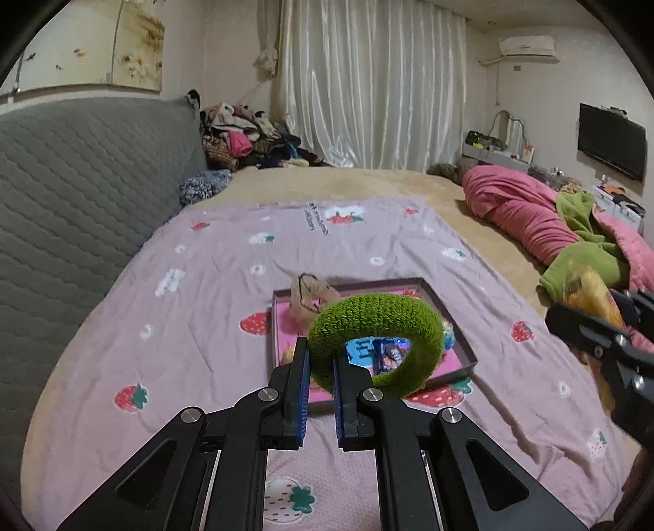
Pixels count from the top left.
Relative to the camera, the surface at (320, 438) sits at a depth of 271 millimeters.
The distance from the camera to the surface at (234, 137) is 1450 millimeters.
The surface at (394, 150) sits 2421 millimeters from the camera.
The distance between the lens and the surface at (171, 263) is 552 millimeters.
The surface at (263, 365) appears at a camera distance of 360 millimeters.
